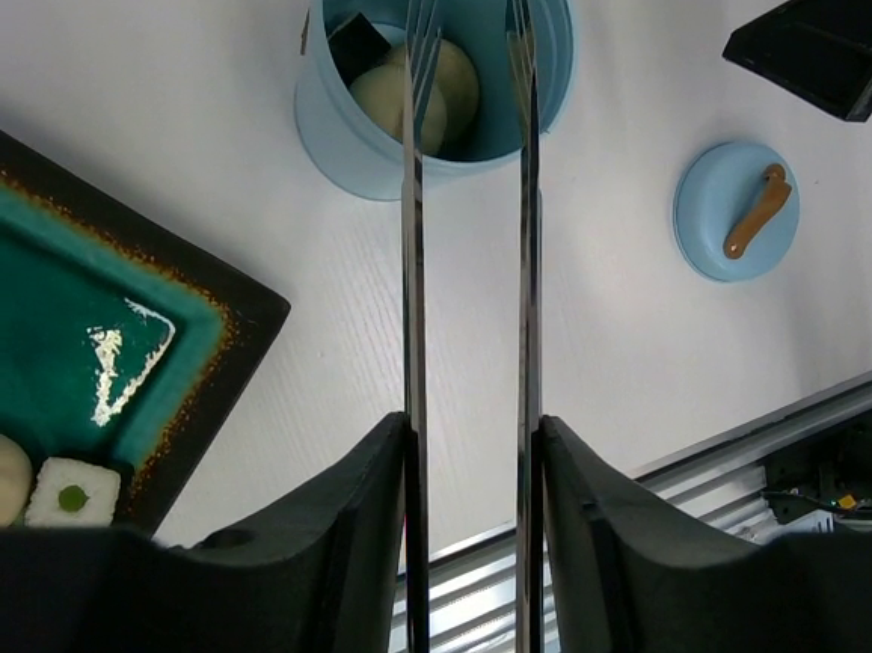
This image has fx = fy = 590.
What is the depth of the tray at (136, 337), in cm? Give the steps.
True size ≈ 13.9 cm
Edges: (16, 440), (146, 220)
Size in pixels = √((146 − 16)² + (440 − 220)²) = 256 px
Distance = focal length × true size ÷ size in pixels = 590 × 13.9 ÷ 256 = 32.0 cm
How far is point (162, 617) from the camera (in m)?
0.039
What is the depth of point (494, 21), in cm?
28.4
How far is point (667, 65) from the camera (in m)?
0.429
